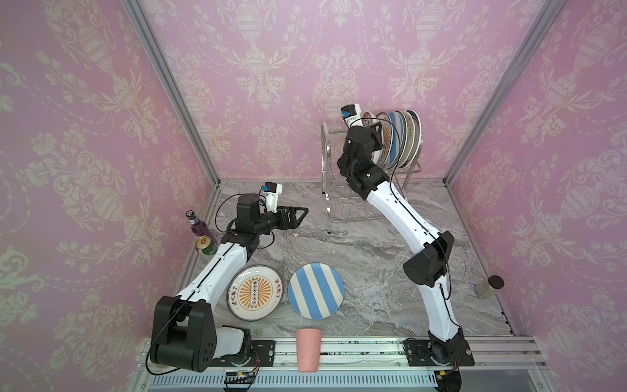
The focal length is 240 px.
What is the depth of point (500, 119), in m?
0.926
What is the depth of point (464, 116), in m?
0.995
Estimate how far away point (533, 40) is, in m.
0.754
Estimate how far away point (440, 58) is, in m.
0.824
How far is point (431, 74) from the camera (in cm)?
86.4
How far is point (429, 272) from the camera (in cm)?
54.7
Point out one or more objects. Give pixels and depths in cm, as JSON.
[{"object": "purple drink bottle", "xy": [199, 228], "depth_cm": 89.3}]
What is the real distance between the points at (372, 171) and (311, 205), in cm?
55.8
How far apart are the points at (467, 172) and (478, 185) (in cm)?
9.5
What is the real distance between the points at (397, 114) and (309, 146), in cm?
43.0
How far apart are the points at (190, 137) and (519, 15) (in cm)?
122.2
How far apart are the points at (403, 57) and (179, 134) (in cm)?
88.9
